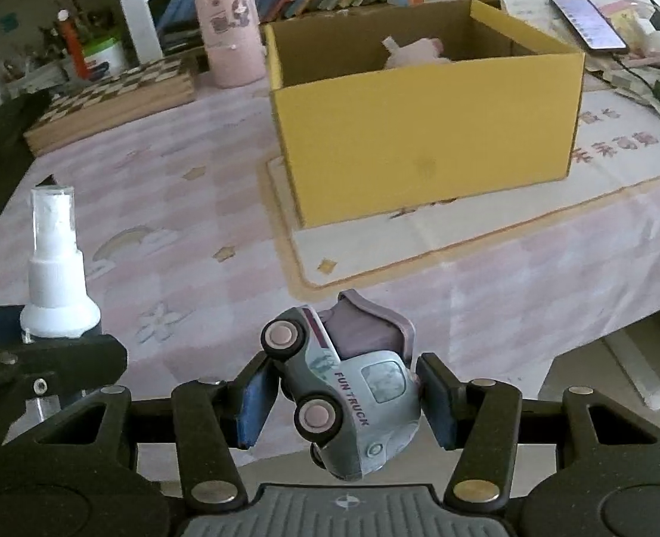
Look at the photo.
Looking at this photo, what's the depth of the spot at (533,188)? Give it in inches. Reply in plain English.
The camera sees the spot at (533,188) at a depth of 13.5 in.

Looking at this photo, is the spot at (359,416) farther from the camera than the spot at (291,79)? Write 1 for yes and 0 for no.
0

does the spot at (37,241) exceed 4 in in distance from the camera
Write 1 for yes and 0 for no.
1

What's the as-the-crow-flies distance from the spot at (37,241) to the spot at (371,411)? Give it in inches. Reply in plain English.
From the spot at (37,241) to the spot at (371,411) it is 4.7 in.

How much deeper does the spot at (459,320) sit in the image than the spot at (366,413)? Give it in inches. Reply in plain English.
With the spot at (366,413) set to zero depth, the spot at (459,320) sits at 7.8 in.

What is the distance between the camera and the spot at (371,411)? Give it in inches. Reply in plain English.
Relative to the camera, the spot at (371,411) sits at a depth of 4.5 in.

